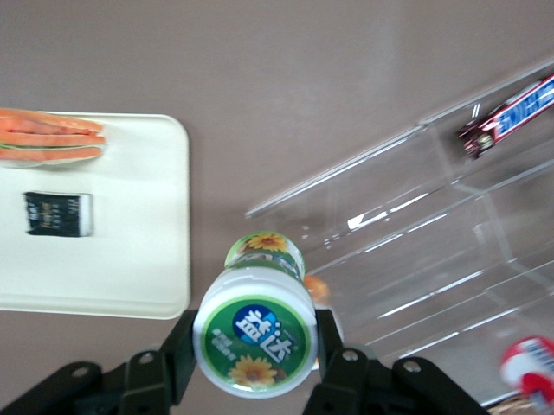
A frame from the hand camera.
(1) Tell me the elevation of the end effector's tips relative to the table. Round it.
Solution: 0.28 m
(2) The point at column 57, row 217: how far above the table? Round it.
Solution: 0.03 m
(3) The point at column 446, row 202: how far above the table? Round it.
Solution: 0.00 m
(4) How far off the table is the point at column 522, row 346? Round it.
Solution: 0.16 m
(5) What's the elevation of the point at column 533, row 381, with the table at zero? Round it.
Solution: 0.18 m
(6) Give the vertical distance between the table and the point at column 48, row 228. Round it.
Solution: 0.03 m
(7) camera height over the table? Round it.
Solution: 0.42 m
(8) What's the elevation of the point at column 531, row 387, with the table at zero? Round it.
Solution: 0.18 m
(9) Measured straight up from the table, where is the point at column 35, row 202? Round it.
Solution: 0.03 m
